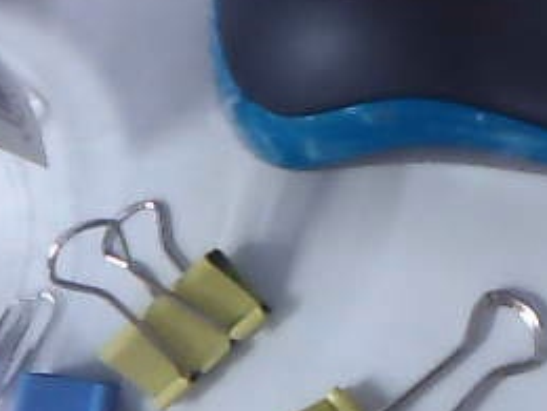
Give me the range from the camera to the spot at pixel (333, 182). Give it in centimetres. 17.4
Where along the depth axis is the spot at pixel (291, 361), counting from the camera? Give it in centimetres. 17.1
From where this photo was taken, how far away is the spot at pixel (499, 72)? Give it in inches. 5.3
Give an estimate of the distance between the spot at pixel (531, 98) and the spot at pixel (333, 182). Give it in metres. 0.049
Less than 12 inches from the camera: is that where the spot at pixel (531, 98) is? Yes
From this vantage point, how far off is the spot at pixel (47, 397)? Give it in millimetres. 176
